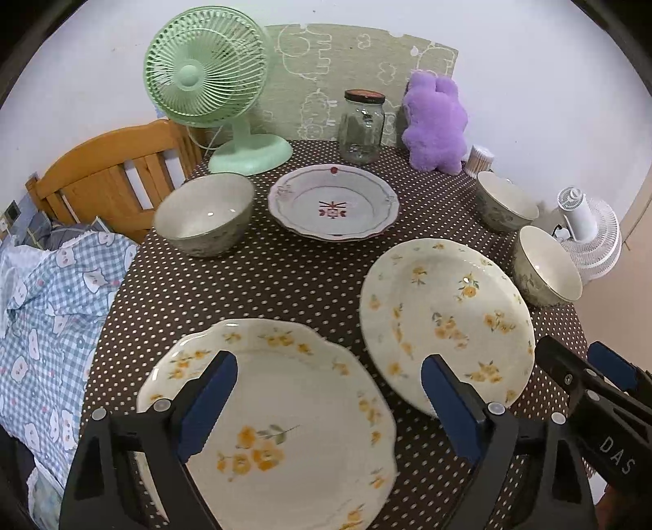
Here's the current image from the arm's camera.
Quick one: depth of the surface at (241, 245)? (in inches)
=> 11.9 in
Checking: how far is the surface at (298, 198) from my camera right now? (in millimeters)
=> 346 mm
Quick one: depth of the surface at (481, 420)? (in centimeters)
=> 6.0 cm
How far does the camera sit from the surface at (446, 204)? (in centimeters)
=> 37.8 cm
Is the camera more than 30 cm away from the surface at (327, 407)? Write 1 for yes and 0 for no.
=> 0
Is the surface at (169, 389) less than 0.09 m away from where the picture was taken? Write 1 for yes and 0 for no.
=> 0
